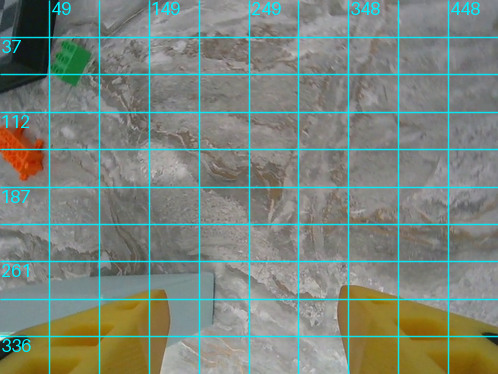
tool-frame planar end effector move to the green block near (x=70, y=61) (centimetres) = left: 22.2, up: 5.3
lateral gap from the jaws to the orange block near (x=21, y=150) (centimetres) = left: 29.5
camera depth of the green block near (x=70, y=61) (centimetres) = 37.3
